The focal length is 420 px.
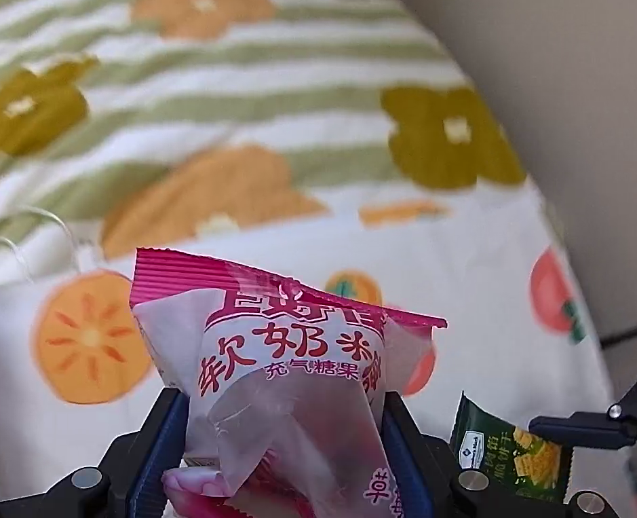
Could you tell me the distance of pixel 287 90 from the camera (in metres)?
0.64

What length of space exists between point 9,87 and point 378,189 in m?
0.63

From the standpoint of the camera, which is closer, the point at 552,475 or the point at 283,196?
the point at 552,475

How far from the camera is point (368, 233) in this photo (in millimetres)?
315

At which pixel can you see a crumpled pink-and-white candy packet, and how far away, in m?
[282, 368], 0.095 m

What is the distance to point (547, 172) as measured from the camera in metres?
0.78

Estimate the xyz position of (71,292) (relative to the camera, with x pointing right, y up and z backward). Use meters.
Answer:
(-0.158, -0.019, -0.235)

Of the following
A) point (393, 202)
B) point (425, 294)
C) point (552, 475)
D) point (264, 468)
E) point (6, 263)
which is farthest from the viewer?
point (393, 202)

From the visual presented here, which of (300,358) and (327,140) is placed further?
(327,140)

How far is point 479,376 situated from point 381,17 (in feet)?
2.68

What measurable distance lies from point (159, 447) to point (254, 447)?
2.2 cm

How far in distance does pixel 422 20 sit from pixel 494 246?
3.168 ft

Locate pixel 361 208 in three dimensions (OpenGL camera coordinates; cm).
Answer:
(5.7, 6.7, -55.6)

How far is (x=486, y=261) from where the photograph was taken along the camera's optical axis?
32.6 centimetres

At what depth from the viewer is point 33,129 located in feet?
1.59

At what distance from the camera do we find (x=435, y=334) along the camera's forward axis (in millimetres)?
285

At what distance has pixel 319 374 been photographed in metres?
0.09

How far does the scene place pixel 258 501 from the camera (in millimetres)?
85
